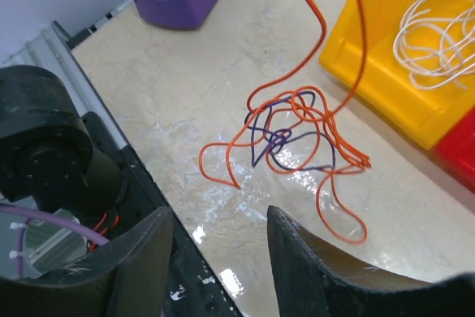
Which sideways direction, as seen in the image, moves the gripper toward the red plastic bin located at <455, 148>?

Right.

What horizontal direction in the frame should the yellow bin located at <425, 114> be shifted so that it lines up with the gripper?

Left.

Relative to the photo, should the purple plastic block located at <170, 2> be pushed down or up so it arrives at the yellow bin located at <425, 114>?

Down.

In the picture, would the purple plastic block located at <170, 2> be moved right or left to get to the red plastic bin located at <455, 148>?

Right.

